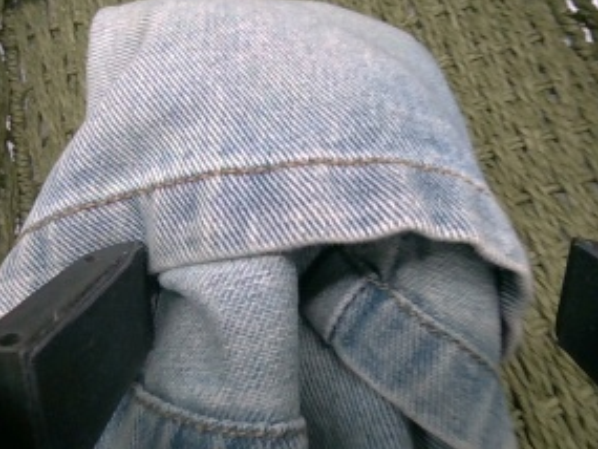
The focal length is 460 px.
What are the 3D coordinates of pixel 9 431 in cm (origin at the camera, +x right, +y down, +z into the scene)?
(-3.6, 2.6, 5.7)

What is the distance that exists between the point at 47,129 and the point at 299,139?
17.6 centimetres

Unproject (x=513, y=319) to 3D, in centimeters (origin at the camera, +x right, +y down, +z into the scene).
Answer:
(4.5, 2.0, 9.4)

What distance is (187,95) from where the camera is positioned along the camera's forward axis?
0.319ft

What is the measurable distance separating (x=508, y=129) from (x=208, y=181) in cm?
14.4

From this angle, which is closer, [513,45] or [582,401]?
[582,401]

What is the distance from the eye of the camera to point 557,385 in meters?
0.155

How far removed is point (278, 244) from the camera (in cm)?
8.5

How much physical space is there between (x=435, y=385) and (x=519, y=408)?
9.3 cm

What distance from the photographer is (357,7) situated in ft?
0.697

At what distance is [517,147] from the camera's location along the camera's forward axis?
18.2cm

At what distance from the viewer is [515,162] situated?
0.593ft

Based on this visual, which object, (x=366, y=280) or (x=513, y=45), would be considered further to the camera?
(x=513, y=45)

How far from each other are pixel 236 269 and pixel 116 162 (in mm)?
37

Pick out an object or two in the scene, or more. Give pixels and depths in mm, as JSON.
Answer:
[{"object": "folded jeans", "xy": [282, 191], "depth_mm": 87}]

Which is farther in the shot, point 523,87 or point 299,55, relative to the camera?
point 523,87

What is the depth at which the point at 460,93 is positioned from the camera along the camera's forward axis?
0.633 feet

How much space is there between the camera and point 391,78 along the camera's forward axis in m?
0.101
